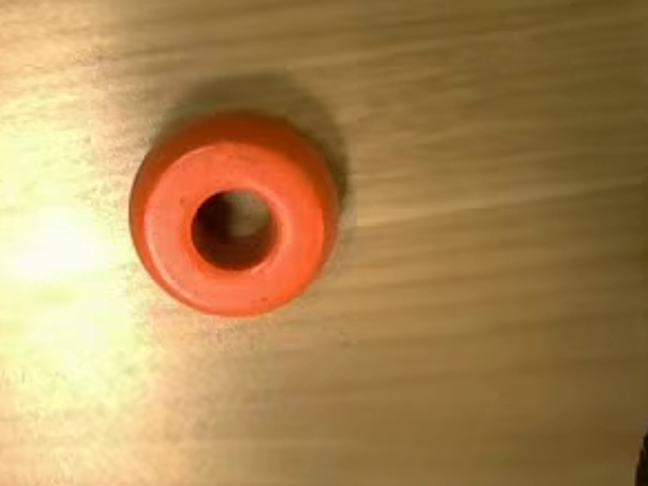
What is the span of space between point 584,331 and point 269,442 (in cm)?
7.8

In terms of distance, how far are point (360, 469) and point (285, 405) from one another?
2.6 centimetres

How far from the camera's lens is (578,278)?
0.674 feet

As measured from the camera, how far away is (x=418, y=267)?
20.2 cm

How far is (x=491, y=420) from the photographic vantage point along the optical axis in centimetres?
21.7

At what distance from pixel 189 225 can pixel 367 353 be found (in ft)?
0.19

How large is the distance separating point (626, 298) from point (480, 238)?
0.122 ft

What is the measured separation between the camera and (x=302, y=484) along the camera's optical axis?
8.68 inches

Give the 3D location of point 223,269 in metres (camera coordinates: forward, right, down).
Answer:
(0.178, -0.021, 0.005)

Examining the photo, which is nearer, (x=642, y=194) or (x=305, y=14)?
(x=305, y=14)

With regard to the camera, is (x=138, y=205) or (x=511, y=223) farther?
(x=511, y=223)

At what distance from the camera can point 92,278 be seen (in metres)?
0.20

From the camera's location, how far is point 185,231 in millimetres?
174

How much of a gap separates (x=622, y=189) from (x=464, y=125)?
0.126 ft

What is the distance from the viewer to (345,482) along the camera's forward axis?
22.1 centimetres

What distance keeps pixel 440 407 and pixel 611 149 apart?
0.07 meters

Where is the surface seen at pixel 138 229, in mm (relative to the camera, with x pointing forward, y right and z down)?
(175, -38, -3)

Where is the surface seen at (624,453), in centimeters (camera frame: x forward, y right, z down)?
(22.3, 7.2, 5.0)

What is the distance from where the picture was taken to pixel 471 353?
8.29 inches

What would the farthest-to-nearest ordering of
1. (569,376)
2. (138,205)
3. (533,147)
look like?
(569,376) → (533,147) → (138,205)

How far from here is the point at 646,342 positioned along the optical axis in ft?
0.70

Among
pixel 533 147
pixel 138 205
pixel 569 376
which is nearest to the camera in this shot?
pixel 138 205

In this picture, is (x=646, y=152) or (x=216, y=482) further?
(x=216, y=482)
